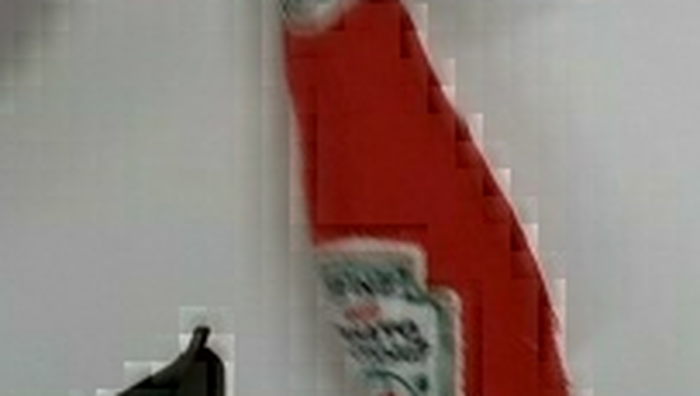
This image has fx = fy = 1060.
1. I'd like the distance from the camera to point (156, 311). Roughly is fine.
14 in
2. Along the viewing direction, how far away is point (118, 253)? Roughly is fine.
14 in
3. Quick one: depth of point (518, 370)? Roughly is fine.
13 in
4. what depth is point (246, 325) at
Roughly is fine.
14 in
